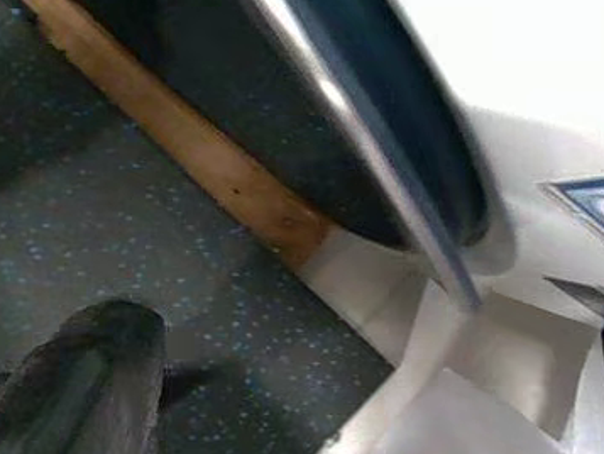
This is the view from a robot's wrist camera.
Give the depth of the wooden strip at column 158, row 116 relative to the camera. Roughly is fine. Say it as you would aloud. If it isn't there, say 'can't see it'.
twenty-five inches
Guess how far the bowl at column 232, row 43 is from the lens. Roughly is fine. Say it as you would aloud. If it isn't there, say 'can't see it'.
can't see it
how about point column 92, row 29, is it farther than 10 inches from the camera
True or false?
true
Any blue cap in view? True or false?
false
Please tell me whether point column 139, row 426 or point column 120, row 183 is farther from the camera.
point column 120, row 183
